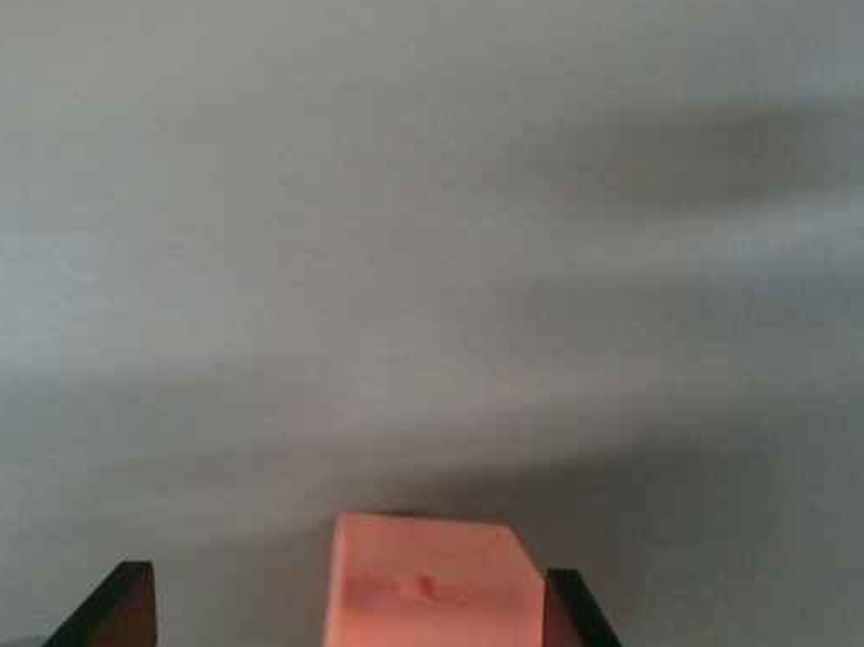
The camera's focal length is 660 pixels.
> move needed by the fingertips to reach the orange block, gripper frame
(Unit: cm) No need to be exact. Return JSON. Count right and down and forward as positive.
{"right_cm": 2, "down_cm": 1, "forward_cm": 1}
